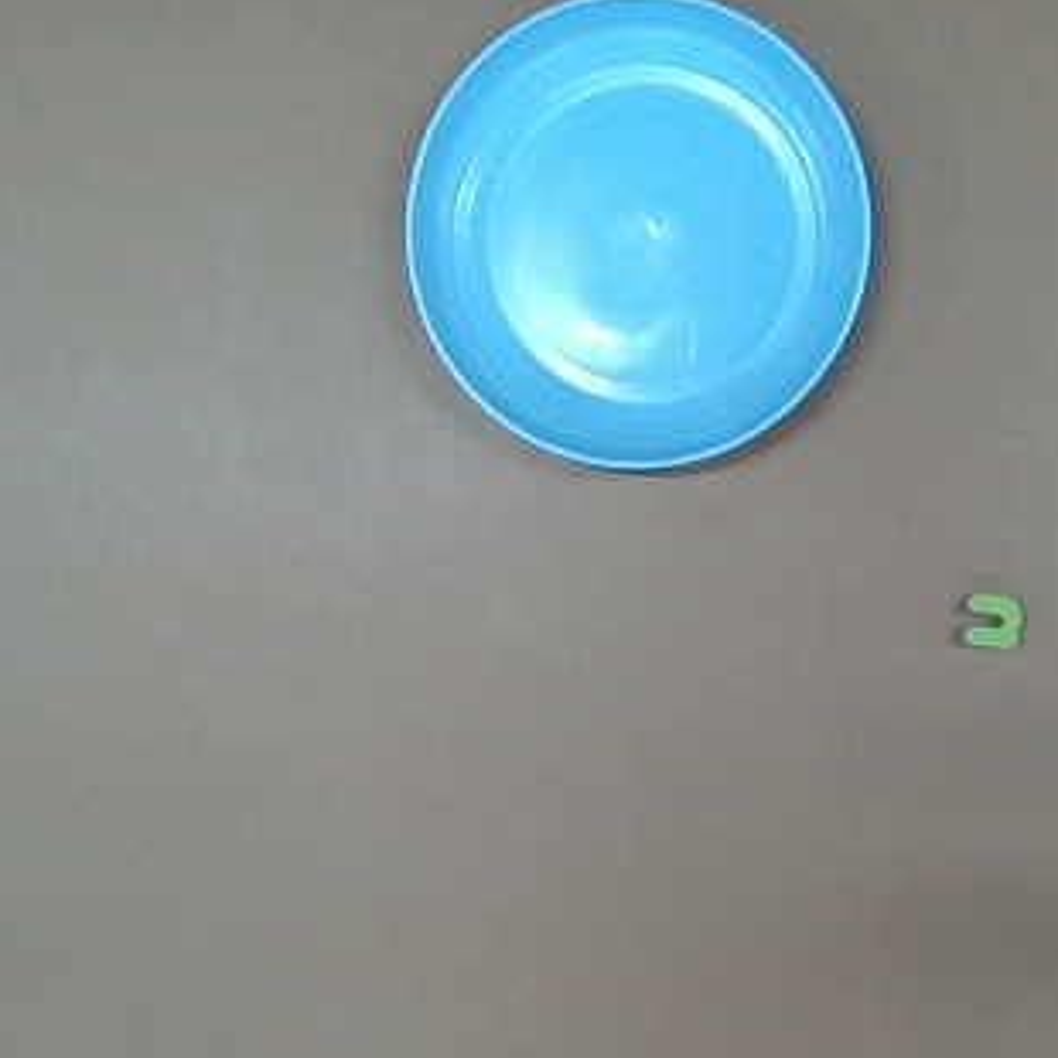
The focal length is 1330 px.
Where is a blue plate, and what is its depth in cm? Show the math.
Pixel: (643, 209)
Edge pixels: (473, 62), (806, 395)
Size in pixels = √((806 - 473)² + (395 - 62)²) = 471 px
Real size ≈ 19.9 cm
Depth = focal length × real size / size in pixels = 1330 × 19.9 / 471 = 56.2 cm
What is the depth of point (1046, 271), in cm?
58.6
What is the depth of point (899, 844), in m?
0.62
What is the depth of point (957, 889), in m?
0.62
